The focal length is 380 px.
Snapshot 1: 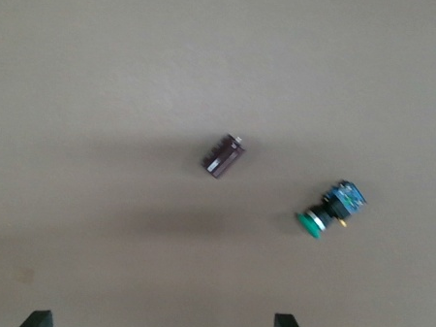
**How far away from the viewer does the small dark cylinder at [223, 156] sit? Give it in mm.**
About 456 mm

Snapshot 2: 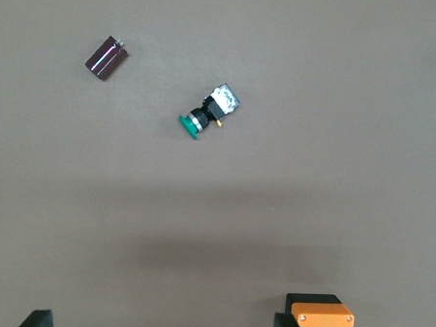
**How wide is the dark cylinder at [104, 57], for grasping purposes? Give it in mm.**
About 31 mm

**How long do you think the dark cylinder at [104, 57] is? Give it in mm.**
About 55 mm

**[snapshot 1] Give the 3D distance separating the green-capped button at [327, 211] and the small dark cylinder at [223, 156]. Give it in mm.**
About 148 mm

